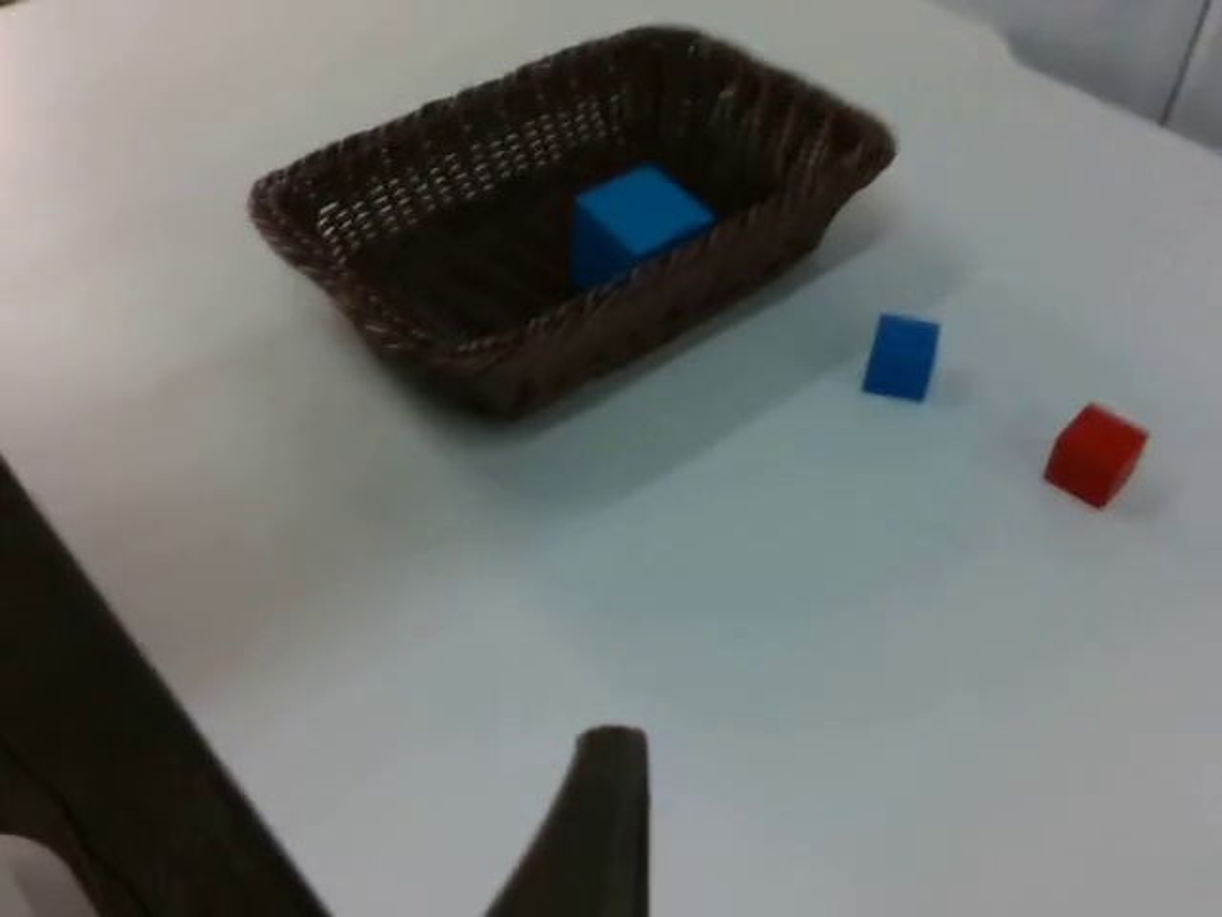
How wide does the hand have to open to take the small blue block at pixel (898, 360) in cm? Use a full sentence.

To grasp the small blue block at pixel (898, 360), the gripper must open about 3.0 centimeters.

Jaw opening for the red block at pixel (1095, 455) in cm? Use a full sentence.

The width across the red block at pixel (1095, 455) works out to 3.6 centimeters.

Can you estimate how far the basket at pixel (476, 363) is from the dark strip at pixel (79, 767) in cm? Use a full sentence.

The direct distance between the dark strip at pixel (79, 767) and the basket at pixel (476, 363) works out to 95.7 centimeters.

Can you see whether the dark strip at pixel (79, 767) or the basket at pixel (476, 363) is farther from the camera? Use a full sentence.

Given the dark strip at pixel (79, 767) and the basket at pixel (476, 363), the farther one from the lens is the dark strip.

